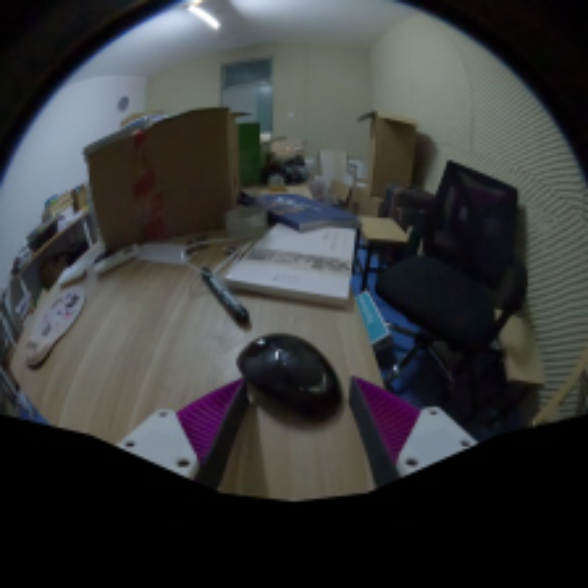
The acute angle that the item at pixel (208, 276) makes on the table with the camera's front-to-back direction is 39°.
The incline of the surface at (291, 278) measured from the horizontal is 2°.
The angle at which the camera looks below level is 37°.
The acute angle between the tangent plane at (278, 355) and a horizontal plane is 6°.
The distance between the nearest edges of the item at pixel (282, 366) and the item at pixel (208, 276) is 5.8 centimeters.
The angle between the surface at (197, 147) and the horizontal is 89°.
